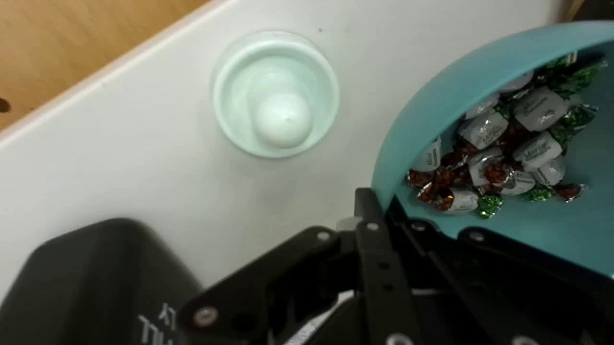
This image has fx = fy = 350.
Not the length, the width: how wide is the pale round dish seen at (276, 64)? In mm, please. approx. 100 millimeters
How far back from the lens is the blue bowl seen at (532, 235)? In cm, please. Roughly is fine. approx. 24 centimeters
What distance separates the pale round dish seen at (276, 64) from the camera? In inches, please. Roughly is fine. approx. 11 inches
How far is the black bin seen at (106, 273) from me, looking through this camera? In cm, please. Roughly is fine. approx. 27 centimeters
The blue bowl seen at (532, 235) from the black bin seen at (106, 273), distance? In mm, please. approx. 311 millimeters
